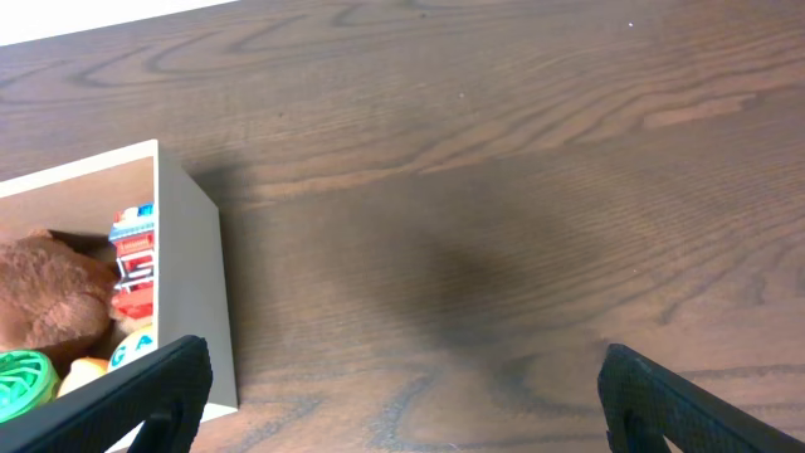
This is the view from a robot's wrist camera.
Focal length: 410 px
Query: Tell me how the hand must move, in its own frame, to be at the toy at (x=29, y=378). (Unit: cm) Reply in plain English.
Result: Your fingertips get to the toy at (x=29, y=378) if you move the hand 23.3 centimetres to the left, 12.2 centimetres down and 11.8 centimetres forward.
